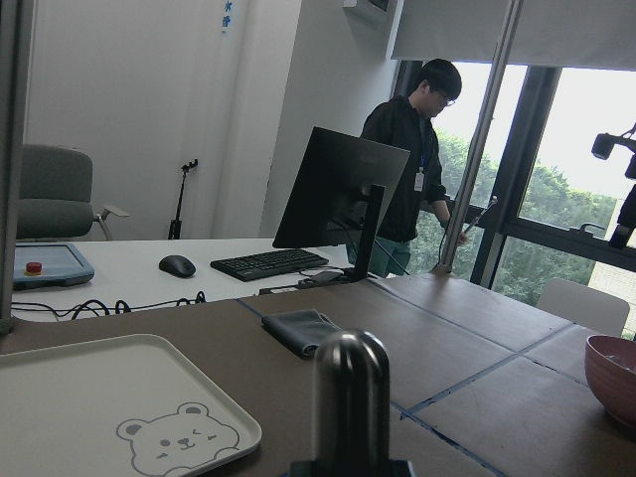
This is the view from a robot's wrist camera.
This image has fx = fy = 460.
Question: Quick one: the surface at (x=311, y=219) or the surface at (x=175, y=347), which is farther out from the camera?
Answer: The surface at (x=311, y=219)

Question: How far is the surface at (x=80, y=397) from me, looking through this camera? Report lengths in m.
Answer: 0.504 m

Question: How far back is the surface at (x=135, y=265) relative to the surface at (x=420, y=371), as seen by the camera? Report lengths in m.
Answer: 0.512 m

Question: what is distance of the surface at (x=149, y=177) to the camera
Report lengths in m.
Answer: 2.798 m

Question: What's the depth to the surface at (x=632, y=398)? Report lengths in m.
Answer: 0.652 m

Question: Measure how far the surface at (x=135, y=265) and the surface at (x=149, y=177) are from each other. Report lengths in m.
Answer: 1.693 m

